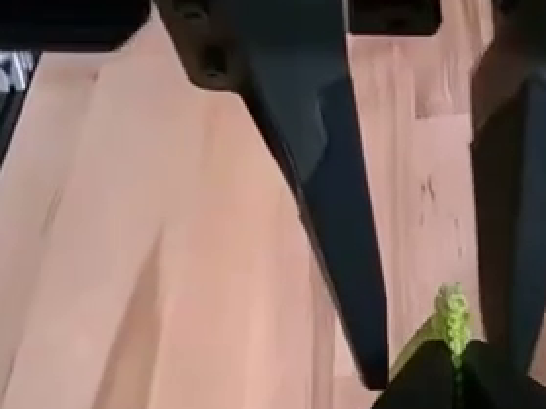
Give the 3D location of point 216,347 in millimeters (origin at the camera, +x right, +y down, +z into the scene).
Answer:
(-27, 73, 327)

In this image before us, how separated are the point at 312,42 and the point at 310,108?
0.011 metres

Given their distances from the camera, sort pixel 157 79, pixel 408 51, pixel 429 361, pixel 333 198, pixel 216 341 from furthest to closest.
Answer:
pixel 157 79, pixel 408 51, pixel 216 341, pixel 333 198, pixel 429 361

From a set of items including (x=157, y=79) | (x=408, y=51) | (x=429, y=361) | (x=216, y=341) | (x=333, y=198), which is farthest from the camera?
(x=157, y=79)

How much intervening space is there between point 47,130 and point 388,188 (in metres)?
0.241

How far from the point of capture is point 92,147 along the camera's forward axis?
43.8cm

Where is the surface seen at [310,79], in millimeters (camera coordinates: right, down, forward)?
(7, -21, 109)

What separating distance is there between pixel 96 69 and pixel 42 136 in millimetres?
61

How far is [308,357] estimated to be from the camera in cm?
30.7

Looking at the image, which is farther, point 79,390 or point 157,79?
point 157,79

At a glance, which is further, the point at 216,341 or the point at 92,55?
the point at 92,55

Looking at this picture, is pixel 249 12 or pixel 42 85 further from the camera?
pixel 42 85

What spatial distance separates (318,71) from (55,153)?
36.6 cm

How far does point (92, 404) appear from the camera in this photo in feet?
1.089

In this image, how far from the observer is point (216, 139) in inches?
16.04

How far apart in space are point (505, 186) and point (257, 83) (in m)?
0.049

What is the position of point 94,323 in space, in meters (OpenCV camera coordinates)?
(-0.093, 0.065, 0.359)

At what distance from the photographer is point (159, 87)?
45.1 cm

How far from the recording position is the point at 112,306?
1.188 feet

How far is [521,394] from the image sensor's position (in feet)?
0.248

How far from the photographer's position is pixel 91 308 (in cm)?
36.6

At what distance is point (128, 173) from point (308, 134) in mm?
318

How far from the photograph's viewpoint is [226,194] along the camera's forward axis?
0.381m
